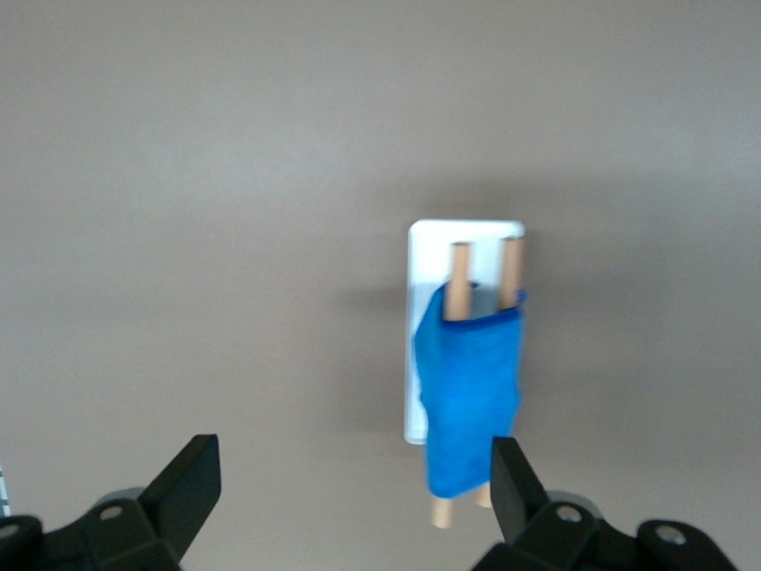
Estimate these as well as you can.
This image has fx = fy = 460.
How far left or right of the fingertips is the rods at [459, 265] in metres? Use signs: + is right. 0.063
how far is the towel at [470, 399] away from the gripper tips
Answer in metres. 0.209
From the hand camera, give the rods at [459, 265]'s vertical offset from the gripper centerline. Answer in metres. Count up as positive. 0.065
